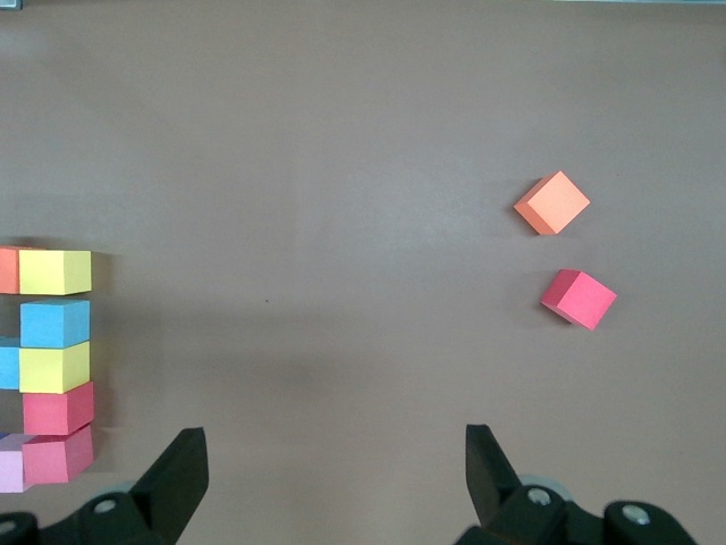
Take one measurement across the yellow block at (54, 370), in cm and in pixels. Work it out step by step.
Real size ≈ 6.1 cm
Opposite edges: (54, 349), (54, 392)
Size in the image = 392 − 349 = 43 px
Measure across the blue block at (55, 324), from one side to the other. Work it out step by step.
Real size ≈ 6.9 cm
Opposite edges: (55, 299), (55, 348)
Size in the image = 348 − 299 = 49 px
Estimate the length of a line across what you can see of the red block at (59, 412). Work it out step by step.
Real size ≈ 5.6 cm
Opposite edges: (56, 395), (63, 434)
Size in the image = √((63 − 56)² + (434 − 395)²) = 40 px
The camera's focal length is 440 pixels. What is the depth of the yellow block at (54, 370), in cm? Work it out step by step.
Distance = focal length × real size / size in the image = 440 × 6.1 / 43 = 62.4 cm
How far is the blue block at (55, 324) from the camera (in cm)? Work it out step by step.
Distance = focal length × real size / size in the image = 440 × 6.9 / 49 = 62.0 cm
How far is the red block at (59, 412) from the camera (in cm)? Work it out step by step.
Distance = focal length × real size / size in the image = 440 × 5.6 / 40 = 61.6 cm
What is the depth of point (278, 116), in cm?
64.4
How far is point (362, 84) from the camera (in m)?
0.64
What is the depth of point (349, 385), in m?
0.67
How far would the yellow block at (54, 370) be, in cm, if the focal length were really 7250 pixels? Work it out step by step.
Distance = focal length × real size / size in the image = 7250 × 6.1 / 43 = 1028.5 cm
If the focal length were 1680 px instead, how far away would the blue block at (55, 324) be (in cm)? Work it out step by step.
Distance = focal length × real size / size in the image = 1680 × 6.9 / 49 = 236.6 cm
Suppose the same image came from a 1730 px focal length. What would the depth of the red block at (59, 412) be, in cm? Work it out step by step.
Distance = focal length × real size / size in the image = 1730 × 5.6 / 40 = 242.2 cm
